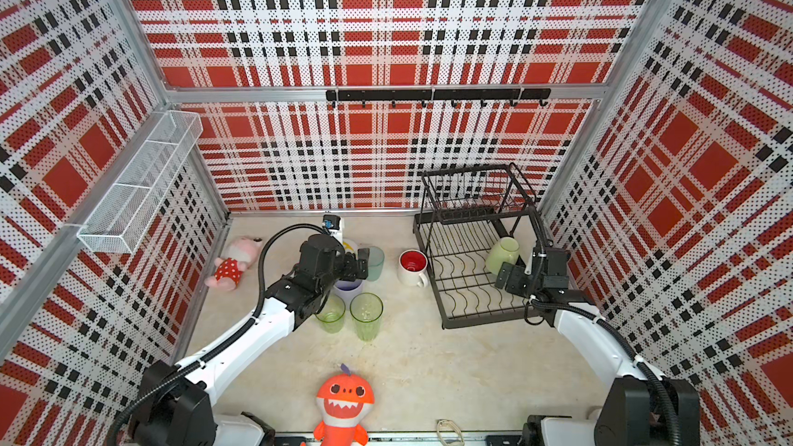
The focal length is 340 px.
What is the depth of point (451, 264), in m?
1.065
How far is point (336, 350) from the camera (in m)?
0.908
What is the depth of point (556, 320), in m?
0.605
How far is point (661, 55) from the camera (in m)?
0.771
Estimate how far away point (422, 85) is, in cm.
91.8
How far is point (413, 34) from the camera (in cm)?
81.9
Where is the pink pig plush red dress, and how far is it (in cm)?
(229, 269), 100.3 cm
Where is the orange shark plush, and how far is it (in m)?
(343, 400), 0.755 m
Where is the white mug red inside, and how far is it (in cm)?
(413, 264), 106.6 cm
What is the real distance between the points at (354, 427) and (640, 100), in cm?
103.4
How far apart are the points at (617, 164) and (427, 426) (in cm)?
84.4
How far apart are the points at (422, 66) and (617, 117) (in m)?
0.546
